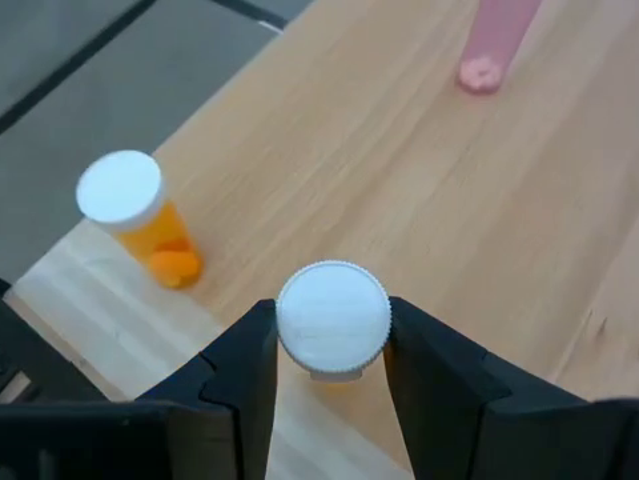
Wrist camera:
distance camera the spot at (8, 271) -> 1220 millimeters
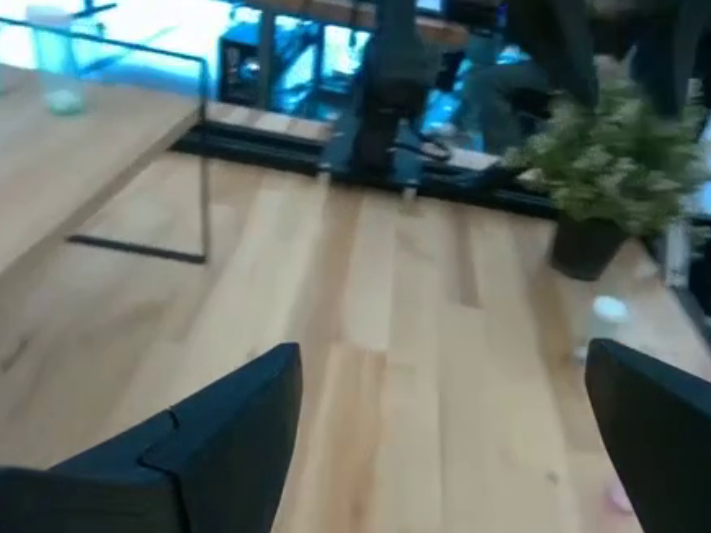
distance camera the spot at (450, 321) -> 478 millimeters
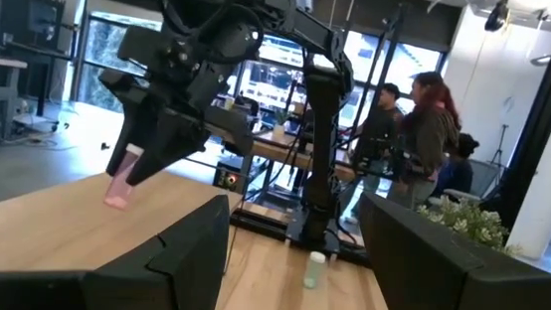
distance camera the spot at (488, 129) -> 4481 millimeters
